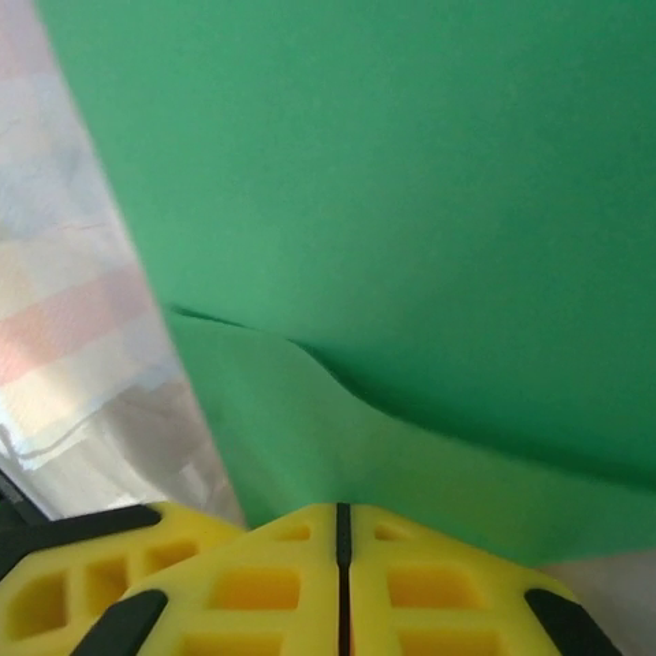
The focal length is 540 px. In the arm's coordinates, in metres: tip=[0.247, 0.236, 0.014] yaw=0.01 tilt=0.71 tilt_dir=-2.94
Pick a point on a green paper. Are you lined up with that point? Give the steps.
Green paper: at (502, 208)
Where the gripper would land, going straight down: (357, 519)
Offset right in the picture ≈ 0.019 m
Offset up in the picture ≈ 0.063 m
Picture right, in the arm's axes = (cos(yaw), sin(yaw)) = (cos(0.01), sin(0.01)) = (1.000, 0.010)
Picture up, in the arm's axes = (-sin(yaw), cos(yaw)) = (-0.010, 1.000)
Move = offset right * picture right + offset up * picture up = 0.019 * (1.000, 0.010) + 0.063 * (-0.010, 1.000) = (0.018, 0.063) m
New position = tip + move = (0.247, 0.236) + (0.018, 0.063) = (0.265, 0.299) m
Distance to move = sqrt(0.018^2 + 0.063^2) = 0.066 m
Lined up (within 0.02 m)? 0.066 >= 0.02, so no
